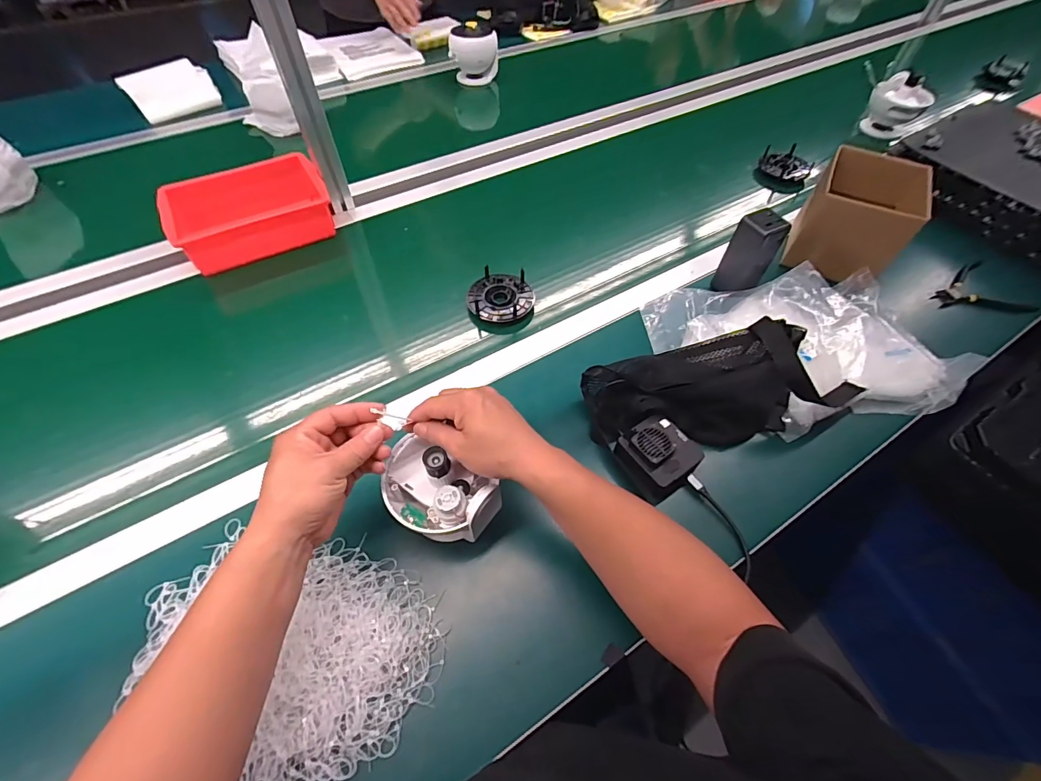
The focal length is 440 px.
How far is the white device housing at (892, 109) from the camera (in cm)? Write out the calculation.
Edge pixels: (862, 133), (923, 77)
Real size ≈ 16.6 cm
Size in the image = √((923 − 862)² + (133 − 77)²) = 83 px
Distance = focal length × real size ÷ size in the image = 440 × 16.6 ÷ 83 = 88.0 cm
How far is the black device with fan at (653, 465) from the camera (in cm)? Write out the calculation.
Edge pixels: (636, 425), (682, 486)
Real size ≈ 9.2 cm
Size in the image = √((682 − 636)² + (486 − 425)²) = 76 px
Distance = focal length × real size ÷ size in the image = 440 × 9.2 ÷ 76 = 53.3 cm
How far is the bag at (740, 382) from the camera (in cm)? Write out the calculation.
Edge pixels: (580, 384), (864, 389)
Real size ≈ 35.1 cm
Size in the image = √((864 − 580)² + (389 − 384)²) = 284 px
Distance = focal length × real size ÷ size in the image = 440 × 35.1 ÷ 284 = 54.4 cm
